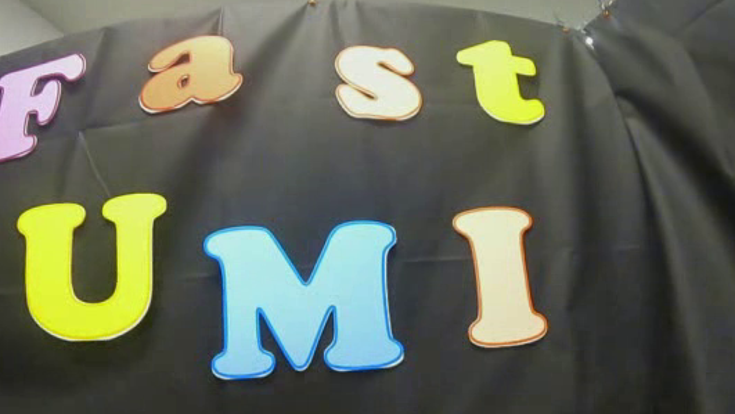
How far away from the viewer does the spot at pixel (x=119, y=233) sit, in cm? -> 78.8 cm or so.
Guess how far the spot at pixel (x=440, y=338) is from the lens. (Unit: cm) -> Somewhere near 81.0 cm.
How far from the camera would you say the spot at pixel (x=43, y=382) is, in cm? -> About 64.4 cm from the camera.
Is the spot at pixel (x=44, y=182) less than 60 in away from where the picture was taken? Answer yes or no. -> Yes
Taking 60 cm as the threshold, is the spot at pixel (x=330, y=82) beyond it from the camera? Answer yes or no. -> Yes
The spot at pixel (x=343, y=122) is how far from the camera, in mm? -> Roughly 976 mm from the viewpoint.
